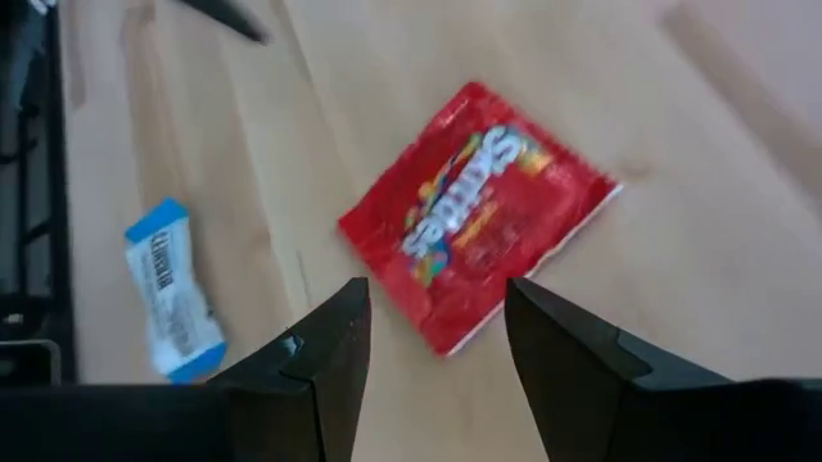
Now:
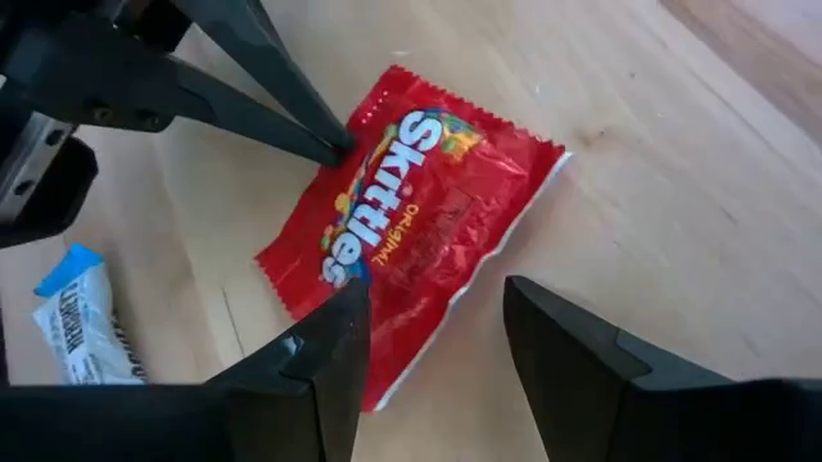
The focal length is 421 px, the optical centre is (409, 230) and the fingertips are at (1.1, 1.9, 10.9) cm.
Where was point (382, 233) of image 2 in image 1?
[463, 222]
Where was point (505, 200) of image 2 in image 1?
[566, 214]
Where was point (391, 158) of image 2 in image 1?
[475, 162]
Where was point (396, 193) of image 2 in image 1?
[478, 191]
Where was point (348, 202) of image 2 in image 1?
[433, 191]
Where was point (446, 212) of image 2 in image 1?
[519, 214]
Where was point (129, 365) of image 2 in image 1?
[205, 307]
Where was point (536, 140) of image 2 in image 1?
[595, 172]
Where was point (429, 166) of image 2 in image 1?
[508, 175]
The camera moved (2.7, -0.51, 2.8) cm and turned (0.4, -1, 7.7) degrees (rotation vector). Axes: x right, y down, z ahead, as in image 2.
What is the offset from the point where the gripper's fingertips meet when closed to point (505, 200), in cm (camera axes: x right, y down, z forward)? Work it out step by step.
In image 1: (566, 214)
Lens distortion: small
Corrected for the turn = (566, 214) rotated by (-0.4, 1, -7.7) degrees = (571, 195)
Disparity in x = 571 - 505 = 66 px
Pixels from centre = 571 - 409 = 162 px
Depth = (focal length * move right - pixels from centre * move ahead) / disparity = (421 * 2.7 - 162 * 2.8) / 66 = (1136.7 - 453.6) / 66 = 683.1 / 66 = 10.3 cm
Right of the camera = (x - centre x) * depth / focal length = (505 - 409) * 10.3 / 421 = 2.3 cm
Down from the camera = (y - centre y) * depth / focal length = (200 - 230) * 10.3 / 421 = -0.7 cm
Offset = (right, down, depth) - fingertips = (2.3, -0.7, 10.3) - (1.1, 1.9, 10.9) = (1.2, -2.6, -0.6) cm
If I closed now, would that point be between the fingertips? no
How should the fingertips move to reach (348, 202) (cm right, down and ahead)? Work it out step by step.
In image 1: (433, 191)
Lens distortion: small
Corrected for the turn = (433, 191) rotated by (-0.4, 1, -7.7) degrees = (435, 191)
Disparity in x = 435 - 348 = 87 px
Pixels from centre = 435 - 409 = 26 px
Depth = (focal length * move right - pixels from centre * move ahead) / disparity = (421 * 2.7 - 26 * 2.8) / 87 = (1136.7 - 72.8) / 87 = 1063.9 / 87 = 12.2 cm
Right of the camera = (x - centre x) * depth / focal length = (348 - 409) * 12.2 / 421 = -1.8 cm
Down from the camera = (y - centre y) * depth / focal length = (202 - 230) * 12.2 / 421 = -0.8 cm
Offset = (right, down, depth) - fingertips = (-1.8, -0.8, 12.2) - (1.1, 1.9, 10.9) = (-2.9, -2.7, 1.3) cm
If I closed now, would that point be between the fingertips? no
